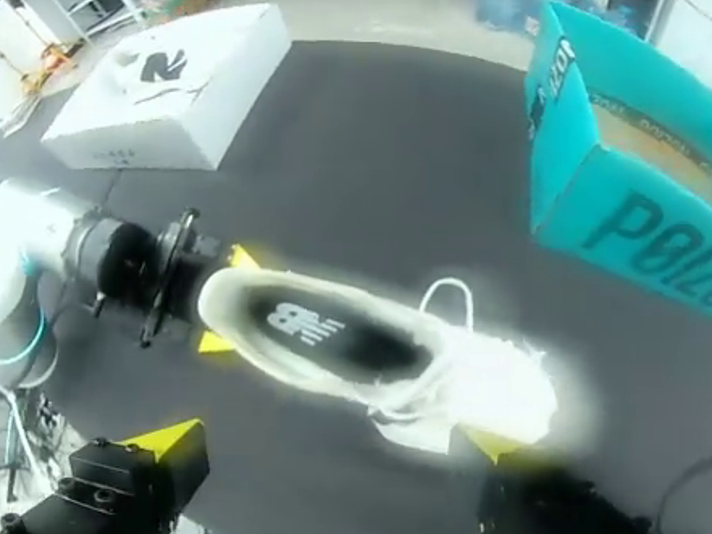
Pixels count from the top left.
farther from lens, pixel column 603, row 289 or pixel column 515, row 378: Pixel column 603, row 289.
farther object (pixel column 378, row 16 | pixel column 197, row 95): Pixel column 378, row 16.
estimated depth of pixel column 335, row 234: 13.7 in.
